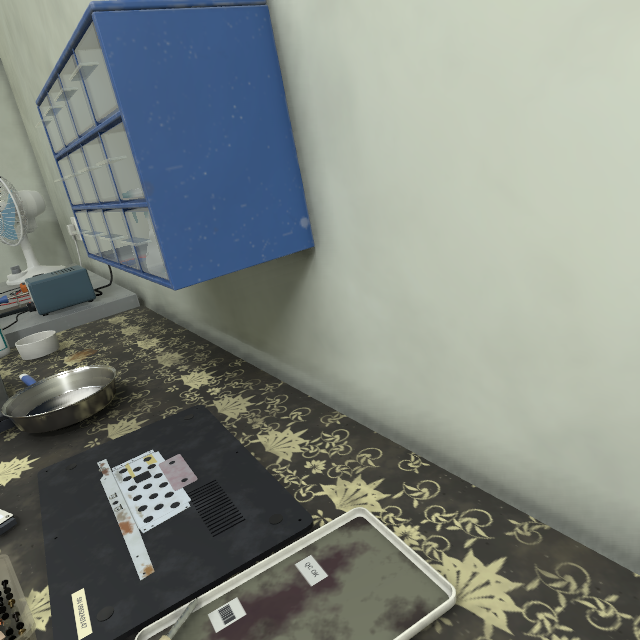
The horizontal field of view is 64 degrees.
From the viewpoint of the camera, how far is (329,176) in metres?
0.492

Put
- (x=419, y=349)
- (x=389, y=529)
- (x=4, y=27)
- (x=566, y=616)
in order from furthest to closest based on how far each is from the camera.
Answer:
(x=4, y=27) > (x=419, y=349) > (x=389, y=529) > (x=566, y=616)

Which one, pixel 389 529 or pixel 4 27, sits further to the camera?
pixel 4 27

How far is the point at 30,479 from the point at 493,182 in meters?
0.573

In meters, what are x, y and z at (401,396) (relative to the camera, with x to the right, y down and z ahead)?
(0.082, 0.077, 0.516)

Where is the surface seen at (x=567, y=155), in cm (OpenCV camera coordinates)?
(14.2, -9.5, 29.6)

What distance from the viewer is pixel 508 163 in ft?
1.079

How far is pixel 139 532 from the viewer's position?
1.471 ft

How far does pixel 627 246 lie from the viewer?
0.285m

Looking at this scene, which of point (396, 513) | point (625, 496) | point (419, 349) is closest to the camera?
point (625, 496)

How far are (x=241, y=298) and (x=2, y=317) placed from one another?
36.55 inches

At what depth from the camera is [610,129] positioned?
0.272m

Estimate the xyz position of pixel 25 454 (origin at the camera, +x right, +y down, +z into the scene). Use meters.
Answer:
(-0.368, 0.168, 0.642)

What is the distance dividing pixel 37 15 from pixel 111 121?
3.658 feet

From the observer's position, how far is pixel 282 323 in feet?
2.265

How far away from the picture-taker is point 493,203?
0.348 metres

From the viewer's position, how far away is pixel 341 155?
46.6cm

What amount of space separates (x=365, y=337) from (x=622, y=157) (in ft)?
0.997

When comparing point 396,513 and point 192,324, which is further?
point 192,324

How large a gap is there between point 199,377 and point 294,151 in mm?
391

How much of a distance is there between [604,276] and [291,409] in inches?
15.78

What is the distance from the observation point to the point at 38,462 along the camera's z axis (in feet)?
2.022

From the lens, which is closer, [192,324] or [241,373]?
[241,373]
